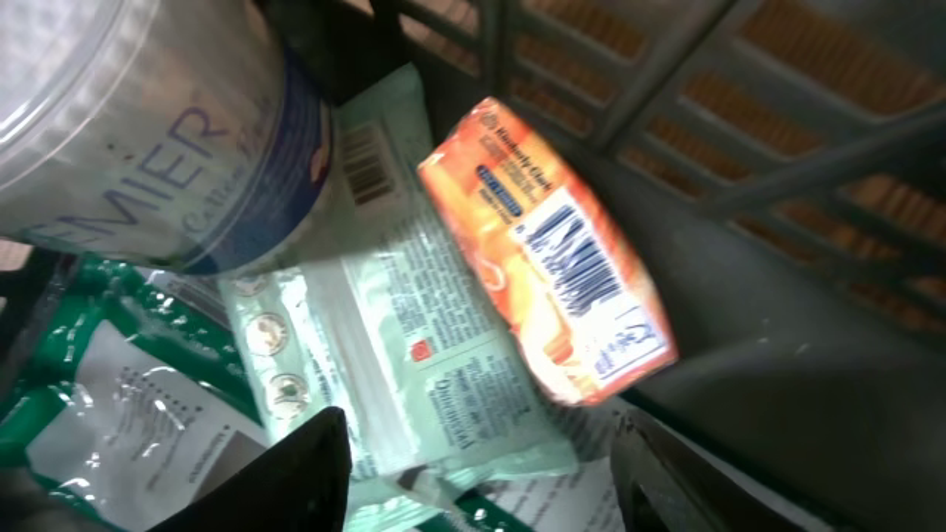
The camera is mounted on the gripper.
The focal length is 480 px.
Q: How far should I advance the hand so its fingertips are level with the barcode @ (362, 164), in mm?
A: 74 millimetres
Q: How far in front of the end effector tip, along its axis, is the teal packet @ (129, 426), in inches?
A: 1.9 inches
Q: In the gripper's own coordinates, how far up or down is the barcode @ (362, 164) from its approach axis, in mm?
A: up 36 millimetres
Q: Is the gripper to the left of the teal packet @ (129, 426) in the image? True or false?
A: false
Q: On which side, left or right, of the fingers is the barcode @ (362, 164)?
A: left
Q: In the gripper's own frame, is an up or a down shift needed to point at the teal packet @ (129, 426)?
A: down
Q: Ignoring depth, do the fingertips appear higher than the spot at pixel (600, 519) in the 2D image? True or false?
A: true
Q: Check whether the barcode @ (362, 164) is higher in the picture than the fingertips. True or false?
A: true
